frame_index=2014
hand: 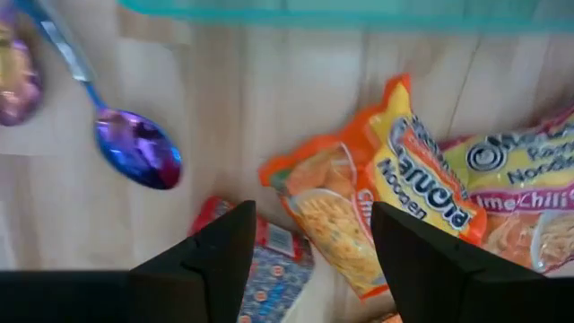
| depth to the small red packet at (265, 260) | 182mm |
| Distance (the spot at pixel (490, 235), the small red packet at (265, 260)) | 152mm |
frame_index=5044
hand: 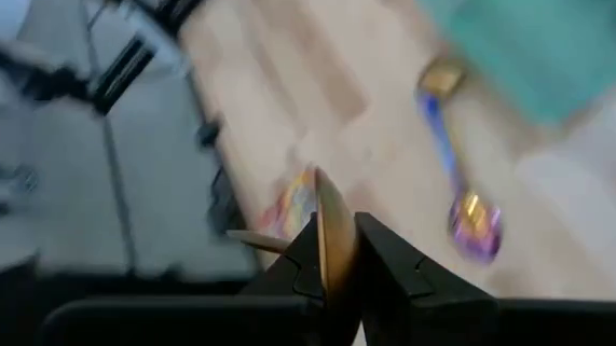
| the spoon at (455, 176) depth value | 365mm |
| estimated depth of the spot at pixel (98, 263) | 2218mm |
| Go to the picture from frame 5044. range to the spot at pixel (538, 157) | 328mm |
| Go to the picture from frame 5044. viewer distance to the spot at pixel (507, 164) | 341mm |
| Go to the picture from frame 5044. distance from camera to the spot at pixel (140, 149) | 2147mm |
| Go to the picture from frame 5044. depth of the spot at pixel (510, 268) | 327mm |
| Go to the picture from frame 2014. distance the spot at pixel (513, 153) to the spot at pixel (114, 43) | 263mm |
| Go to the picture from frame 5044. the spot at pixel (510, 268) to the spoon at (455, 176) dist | 101mm |
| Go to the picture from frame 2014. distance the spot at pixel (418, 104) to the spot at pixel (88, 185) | 242mm |
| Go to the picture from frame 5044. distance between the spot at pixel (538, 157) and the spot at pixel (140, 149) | 2205mm |
